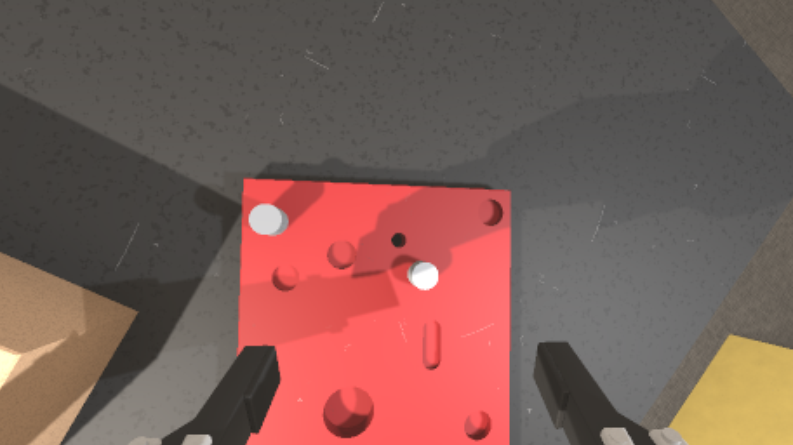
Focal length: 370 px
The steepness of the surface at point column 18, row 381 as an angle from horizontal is 90°.
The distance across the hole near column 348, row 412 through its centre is 1.1 inches.
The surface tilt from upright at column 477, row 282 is 90°.
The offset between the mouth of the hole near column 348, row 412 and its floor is 0.5 inches.
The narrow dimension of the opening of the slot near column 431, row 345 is 0.4 inches.
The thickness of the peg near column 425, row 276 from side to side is 0.6 inches.
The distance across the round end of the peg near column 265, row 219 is 0.6 inches.
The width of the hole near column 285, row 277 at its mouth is 0.6 inches.
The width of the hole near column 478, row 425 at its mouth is 0.7 inches.
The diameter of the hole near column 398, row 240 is 0.3 inches.
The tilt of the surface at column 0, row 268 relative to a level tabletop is 90°.
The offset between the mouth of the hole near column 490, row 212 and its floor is 0.2 inches.
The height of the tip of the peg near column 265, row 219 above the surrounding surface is 0.9 inches.
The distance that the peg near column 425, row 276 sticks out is 0.5 inches.
